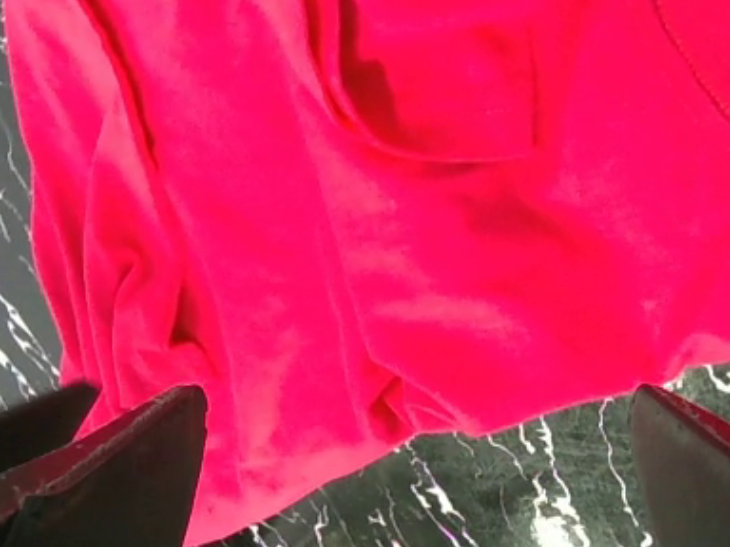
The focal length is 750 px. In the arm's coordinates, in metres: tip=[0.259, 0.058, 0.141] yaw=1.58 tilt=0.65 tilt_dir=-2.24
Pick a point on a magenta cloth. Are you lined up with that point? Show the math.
Magenta cloth: at (426, 135)
Where the gripper would land if lowered straight down: (607, 217)
Error right in the image ~ -0.051 m
Error up in the image ~ 0.026 m
Image right, in the arm's axes = (cos(yaw), sin(yaw)) = (cos(1.58), sin(1.58)) = (-0.009, 1.000)
Image up, in the arm's axes = (-sin(yaw), cos(yaw)) = (-1.000, -0.009)
Move = error right * image right + error up * image up = -0.051 * (-0.009, 1.000) + 0.026 * (-1.000, -0.009) = (-0.026, -0.051) m
Target = tip + move = (0.259, 0.058) + (-0.026, -0.051) = (0.233, 0.007) m
Length of the move = sqrt((-0.026)**2 + (-0.051)**2) = 0.057 m
Lined up (within 0.02 m)? 0.057 >= 0.02, so no
